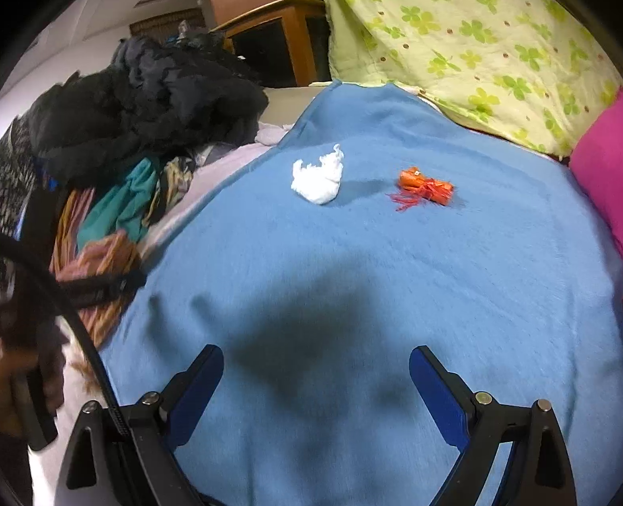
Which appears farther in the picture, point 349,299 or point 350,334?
point 349,299

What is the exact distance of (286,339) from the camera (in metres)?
0.189

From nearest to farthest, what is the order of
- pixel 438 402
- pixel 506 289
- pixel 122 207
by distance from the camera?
pixel 438 402 < pixel 506 289 < pixel 122 207

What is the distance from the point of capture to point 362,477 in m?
0.105

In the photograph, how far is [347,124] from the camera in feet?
1.547

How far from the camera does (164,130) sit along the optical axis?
1.310ft

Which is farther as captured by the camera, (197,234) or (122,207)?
(122,207)

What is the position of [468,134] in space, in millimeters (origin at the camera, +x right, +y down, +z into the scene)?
(358, -283, 432)

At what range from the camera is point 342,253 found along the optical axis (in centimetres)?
24.1

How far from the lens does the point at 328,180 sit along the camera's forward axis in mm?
281

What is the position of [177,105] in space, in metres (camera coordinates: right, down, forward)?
(-0.278, -0.318, 0.391)

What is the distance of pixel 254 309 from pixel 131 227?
0.341 metres

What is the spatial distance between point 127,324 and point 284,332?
22.0 centimetres

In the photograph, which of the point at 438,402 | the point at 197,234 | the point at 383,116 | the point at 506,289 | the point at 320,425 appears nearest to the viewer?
the point at 438,402

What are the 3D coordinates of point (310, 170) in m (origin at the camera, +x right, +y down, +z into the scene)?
(-0.002, -0.100, 0.286)

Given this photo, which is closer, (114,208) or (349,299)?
(349,299)

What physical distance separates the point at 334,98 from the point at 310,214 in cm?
38.3

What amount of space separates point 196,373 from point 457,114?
2.339 ft

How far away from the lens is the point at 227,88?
1.428 ft

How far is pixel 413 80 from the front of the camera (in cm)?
57.5

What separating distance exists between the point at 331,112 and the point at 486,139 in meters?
0.364

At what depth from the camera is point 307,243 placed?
0.848 ft

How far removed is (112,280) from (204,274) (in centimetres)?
11.4
